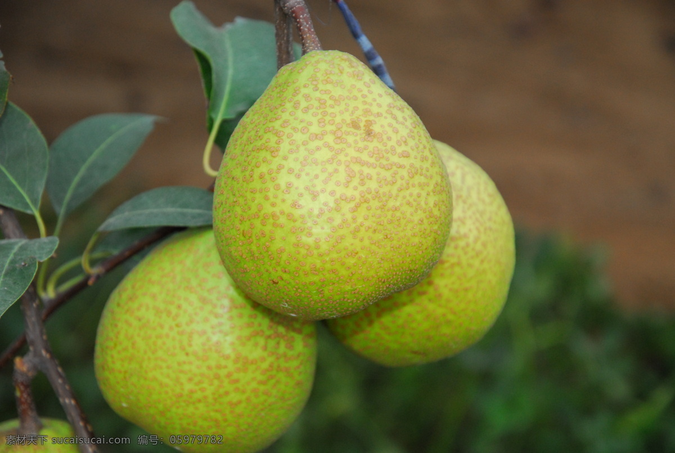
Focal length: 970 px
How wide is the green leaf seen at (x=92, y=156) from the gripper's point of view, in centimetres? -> 2.8 cm.
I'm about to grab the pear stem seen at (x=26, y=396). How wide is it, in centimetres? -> 0.6 cm.
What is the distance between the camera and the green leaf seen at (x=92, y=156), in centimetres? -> 40.8 cm.
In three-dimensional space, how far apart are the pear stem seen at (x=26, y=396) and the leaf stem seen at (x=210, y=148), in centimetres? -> 12.1 cm.
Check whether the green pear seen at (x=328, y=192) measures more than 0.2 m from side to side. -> Nope.
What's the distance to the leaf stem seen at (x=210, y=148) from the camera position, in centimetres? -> 39.7 cm.
